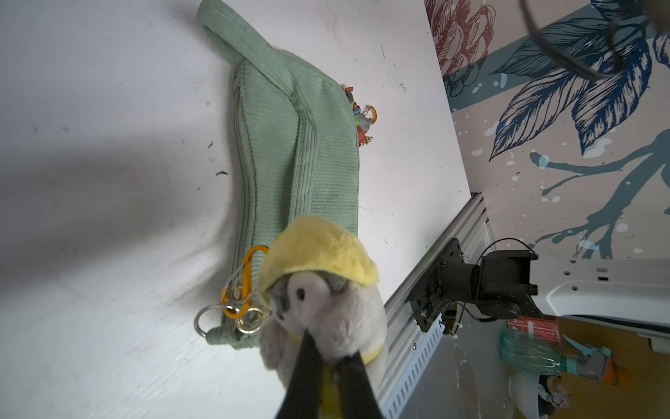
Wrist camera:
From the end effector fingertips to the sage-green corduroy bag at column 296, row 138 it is 19.3 cm.
